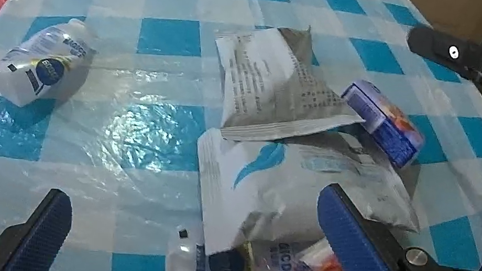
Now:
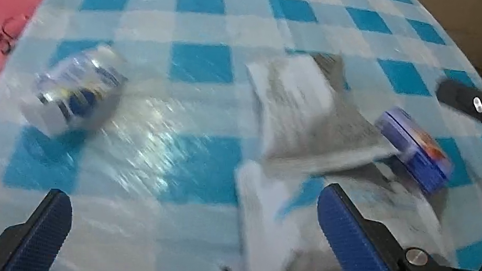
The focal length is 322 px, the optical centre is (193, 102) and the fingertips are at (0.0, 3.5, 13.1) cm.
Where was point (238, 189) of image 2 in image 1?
[199, 155]
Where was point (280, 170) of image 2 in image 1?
[241, 136]
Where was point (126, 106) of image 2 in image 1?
[95, 78]
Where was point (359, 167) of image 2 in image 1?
[322, 134]
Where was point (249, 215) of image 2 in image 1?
[208, 179]
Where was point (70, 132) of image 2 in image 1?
[39, 101]
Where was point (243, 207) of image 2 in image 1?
[203, 173]
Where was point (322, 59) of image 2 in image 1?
[289, 33]
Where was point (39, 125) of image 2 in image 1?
[9, 95]
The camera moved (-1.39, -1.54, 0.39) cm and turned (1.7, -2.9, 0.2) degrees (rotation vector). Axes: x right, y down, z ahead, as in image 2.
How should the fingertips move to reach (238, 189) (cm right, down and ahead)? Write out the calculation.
Match in image 1: (199, 155)
Lens distortion: too large to triangulate
Depth ≈ 19.0 cm
Right of the camera ≈ 2.7 cm
Down from the camera ≈ 5.3 cm
Offset = (right, down, depth) − fingertips = (2.7, 5.3, 19.0) − (0.0, 3.5, 13.1) = (2.7, 1.8, 5.9) cm
Is that point where the fingertips would close? no
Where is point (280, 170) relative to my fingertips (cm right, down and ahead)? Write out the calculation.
Match in image 1: (241, 136)
Lens distortion: too large to triangulate
Depth ≈ 18.5 cm
Right of the camera ≈ 5.2 cm
Down from the camera ≈ 4.1 cm
Offset = (right, down, depth) − fingertips = (5.2, 4.1, 18.5) − (0.0, 3.5, 13.1) = (5.2, 0.6, 5.4) cm
Is that point where the fingertips would close? no
